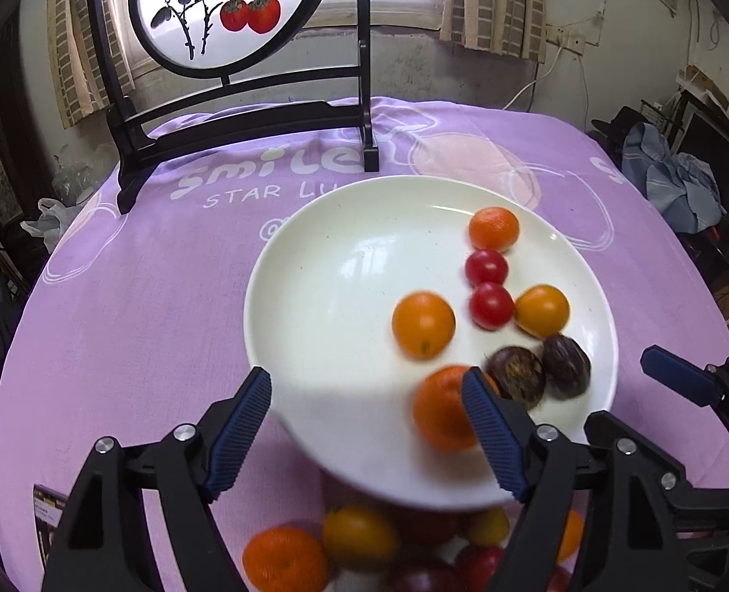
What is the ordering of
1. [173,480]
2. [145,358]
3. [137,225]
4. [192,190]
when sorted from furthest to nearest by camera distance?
[192,190]
[137,225]
[145,358]
[173,480]

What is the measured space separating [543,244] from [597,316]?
0.08m

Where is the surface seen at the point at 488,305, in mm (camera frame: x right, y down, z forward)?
(78, 6, 178)

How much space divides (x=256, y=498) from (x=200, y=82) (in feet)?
3.57

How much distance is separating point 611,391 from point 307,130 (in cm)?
40.5

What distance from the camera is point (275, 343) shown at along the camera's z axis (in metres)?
0.17

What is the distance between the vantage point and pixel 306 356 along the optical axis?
6.99 inches

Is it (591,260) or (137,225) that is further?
(137,225)

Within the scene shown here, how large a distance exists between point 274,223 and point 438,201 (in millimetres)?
149

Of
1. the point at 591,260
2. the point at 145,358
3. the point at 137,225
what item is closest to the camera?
the point at 145,358

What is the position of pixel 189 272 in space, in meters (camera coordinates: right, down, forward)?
(-0.150, -0.020, 0.229)

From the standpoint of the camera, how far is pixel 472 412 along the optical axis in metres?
0.10

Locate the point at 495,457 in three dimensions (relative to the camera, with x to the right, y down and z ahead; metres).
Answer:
(0.040, 0.049, 0.077)

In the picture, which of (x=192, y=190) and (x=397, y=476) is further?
(x=192, y=190)

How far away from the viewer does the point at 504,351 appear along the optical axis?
16.0 centimetres

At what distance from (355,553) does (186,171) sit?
17.28 inches

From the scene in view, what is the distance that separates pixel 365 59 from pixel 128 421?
0.40 m

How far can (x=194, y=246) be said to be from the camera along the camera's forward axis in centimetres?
24.6

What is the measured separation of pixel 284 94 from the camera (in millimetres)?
795

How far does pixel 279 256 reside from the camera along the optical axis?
200 mm

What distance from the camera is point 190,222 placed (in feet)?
0.87

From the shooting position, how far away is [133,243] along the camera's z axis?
25.2 cm

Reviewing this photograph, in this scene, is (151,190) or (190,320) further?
(151,190)
